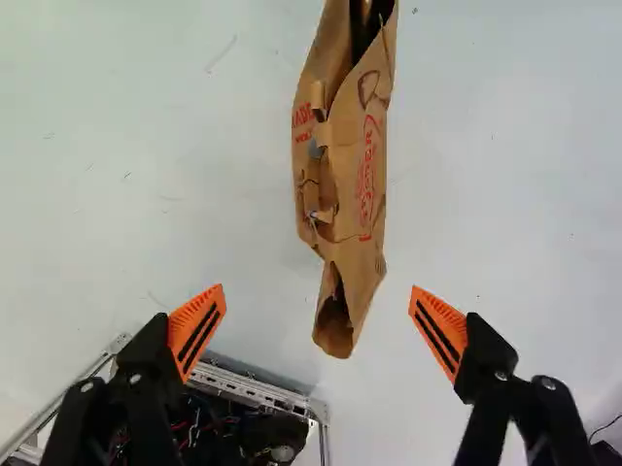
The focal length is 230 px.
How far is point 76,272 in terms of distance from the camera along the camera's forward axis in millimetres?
547

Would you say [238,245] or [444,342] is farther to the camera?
[238,245]

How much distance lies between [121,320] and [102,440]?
2.148ft

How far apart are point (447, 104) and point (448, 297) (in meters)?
0.457

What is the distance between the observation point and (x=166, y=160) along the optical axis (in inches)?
19.09

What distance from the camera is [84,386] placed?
9.8cm

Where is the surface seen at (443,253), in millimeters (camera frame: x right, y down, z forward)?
(308, 28, 575)

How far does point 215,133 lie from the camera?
1.548ft

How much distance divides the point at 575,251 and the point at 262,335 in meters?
0.851

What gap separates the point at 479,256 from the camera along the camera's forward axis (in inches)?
22.90

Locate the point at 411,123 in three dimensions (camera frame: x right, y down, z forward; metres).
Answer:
(0.193, -0.248, 0.483)

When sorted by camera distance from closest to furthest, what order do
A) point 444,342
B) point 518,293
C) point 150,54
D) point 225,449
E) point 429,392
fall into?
point 444,342 < point 150,54 < point 225,449 < point 518,293 < point 429,392

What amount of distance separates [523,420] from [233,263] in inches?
21.51

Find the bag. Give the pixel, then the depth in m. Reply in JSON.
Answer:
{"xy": [342, 183], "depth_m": 0.226}

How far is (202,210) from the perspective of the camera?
51.9 cm

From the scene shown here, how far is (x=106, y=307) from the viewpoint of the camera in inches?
22.74

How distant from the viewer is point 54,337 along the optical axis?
0.591m

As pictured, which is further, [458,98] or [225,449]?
[225,449]
